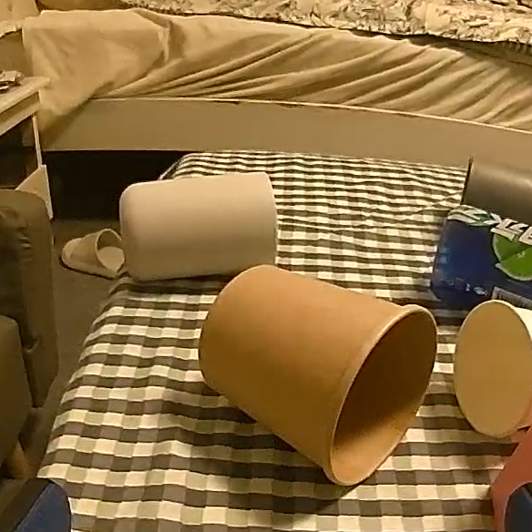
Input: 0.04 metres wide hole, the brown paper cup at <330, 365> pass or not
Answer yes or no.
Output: no
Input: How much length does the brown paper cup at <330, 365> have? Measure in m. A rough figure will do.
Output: 0.12
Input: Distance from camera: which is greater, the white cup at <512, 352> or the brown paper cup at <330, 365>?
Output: white cup
